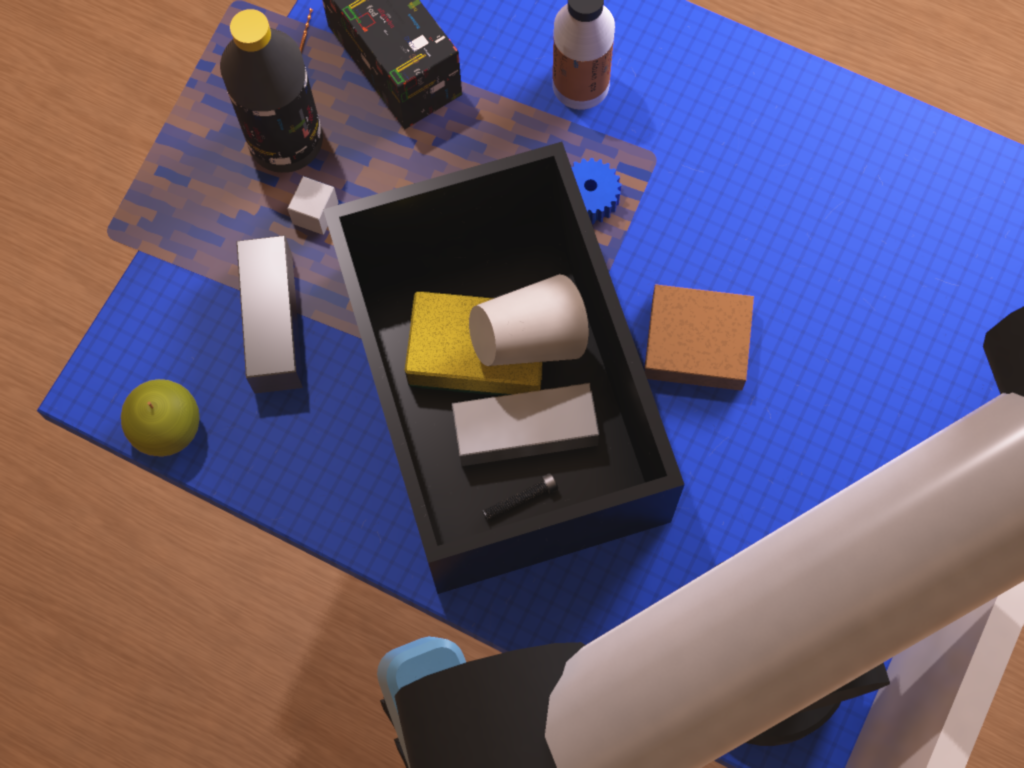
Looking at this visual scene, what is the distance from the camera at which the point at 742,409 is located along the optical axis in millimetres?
1309

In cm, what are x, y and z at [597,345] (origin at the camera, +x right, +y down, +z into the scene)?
(7.3, -3.3, 132.4)

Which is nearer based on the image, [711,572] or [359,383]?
[711,572]

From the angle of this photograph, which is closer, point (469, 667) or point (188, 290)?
point (469, 667)

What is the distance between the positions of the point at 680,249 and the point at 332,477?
1.180ft

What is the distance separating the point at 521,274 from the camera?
1.35 metres

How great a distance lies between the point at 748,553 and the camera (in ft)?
2.32

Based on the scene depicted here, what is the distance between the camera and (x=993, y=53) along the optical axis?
2.39 metres

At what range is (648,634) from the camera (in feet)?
2.31

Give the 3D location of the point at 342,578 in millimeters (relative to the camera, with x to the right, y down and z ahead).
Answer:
(-233, 267, 2140)

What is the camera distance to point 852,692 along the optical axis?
3.445 feet

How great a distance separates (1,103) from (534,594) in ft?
4.93

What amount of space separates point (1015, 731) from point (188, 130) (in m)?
1.35

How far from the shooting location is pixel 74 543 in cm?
216.0

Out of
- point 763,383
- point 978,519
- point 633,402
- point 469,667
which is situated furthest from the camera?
point 763,383

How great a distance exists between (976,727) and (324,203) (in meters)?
0.70

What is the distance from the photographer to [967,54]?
2389 millimetres
